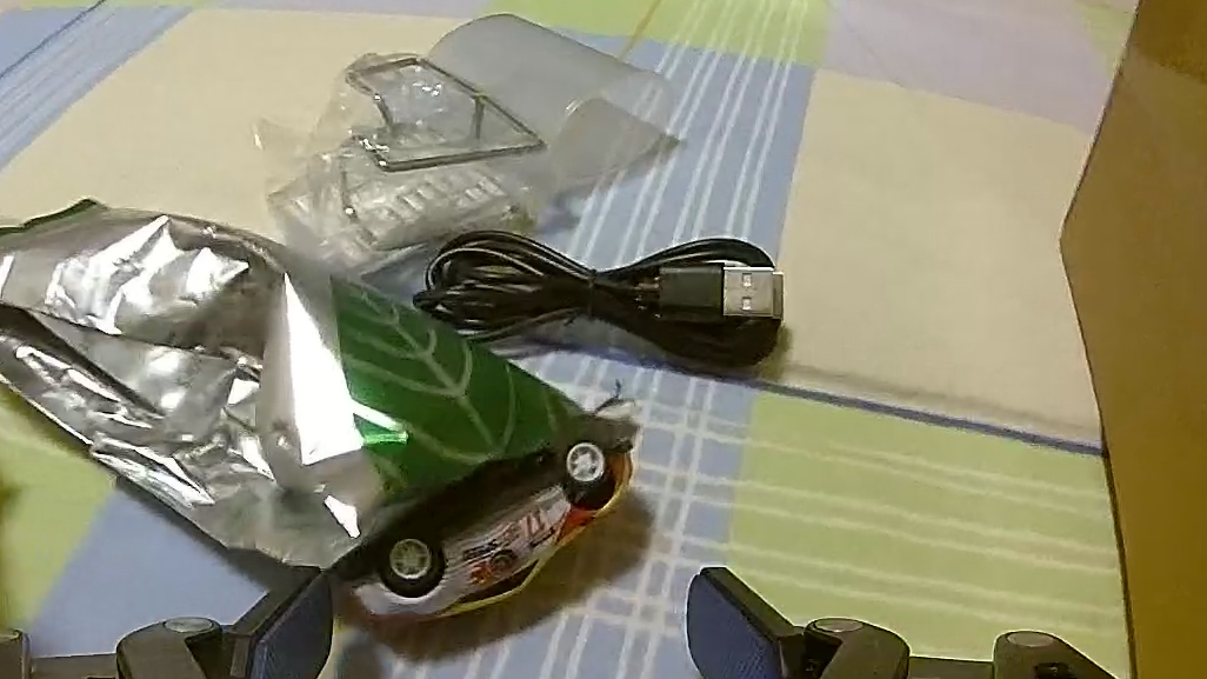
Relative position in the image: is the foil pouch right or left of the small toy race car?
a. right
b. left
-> b
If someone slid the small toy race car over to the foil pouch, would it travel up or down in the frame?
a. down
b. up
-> b
